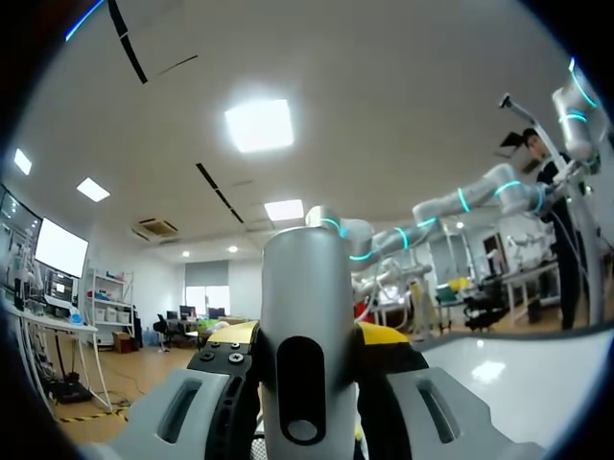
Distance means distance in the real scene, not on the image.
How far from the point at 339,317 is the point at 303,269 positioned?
2.8 centimetres

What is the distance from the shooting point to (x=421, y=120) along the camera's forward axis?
5.935 ft

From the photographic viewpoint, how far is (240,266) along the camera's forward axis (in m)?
5.426

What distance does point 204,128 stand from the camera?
1.640m

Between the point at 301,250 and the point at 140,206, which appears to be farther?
the point at 140,206

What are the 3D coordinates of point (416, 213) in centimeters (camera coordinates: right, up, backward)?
(42.6, 9.6, -74.5)

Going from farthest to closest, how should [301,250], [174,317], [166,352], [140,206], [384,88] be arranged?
[174,317]
[166,352]
[140,206]
[384,88]
[301,250]

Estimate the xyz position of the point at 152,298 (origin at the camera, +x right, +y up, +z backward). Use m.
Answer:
(-4.222, -1.631, -3.963)

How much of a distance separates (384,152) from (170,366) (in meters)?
4.572

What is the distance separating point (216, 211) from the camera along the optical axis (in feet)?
10.466

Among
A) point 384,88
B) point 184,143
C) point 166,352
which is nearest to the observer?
point 384,88

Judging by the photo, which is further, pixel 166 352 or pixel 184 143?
pixel 166 352

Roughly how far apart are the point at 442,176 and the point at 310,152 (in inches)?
93.23

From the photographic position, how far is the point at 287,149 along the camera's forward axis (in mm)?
2171

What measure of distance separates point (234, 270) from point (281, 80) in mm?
5044

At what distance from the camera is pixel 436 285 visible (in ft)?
16.834

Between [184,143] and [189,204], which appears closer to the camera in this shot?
[184,143]

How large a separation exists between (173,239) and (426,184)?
542.5 cm

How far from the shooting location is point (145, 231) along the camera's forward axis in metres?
3.324

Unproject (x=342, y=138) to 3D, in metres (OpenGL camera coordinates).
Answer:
(0.342, 1.119, -2.100)

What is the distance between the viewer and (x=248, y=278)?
5.309 meters

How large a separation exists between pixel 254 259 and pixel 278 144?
13.304ft

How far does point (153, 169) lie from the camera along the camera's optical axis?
6.223ft
